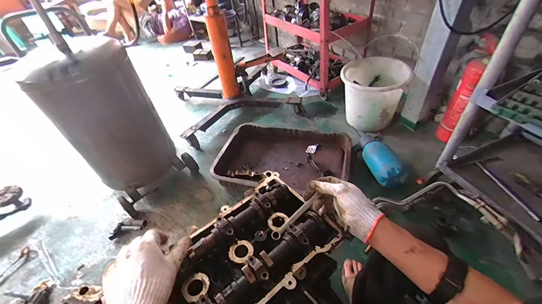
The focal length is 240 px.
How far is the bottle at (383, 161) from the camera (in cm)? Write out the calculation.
Endpoints: (361, 137), (400, 184)
Physical size ~ 30.7 cm
Size in pixels = sqrt((400 - 361)**2 + (184 - 137)**2) = 61 px
Depth = focal length * physical size / size in pixels = 240 * 30.7 / 61 = 120.8 cm
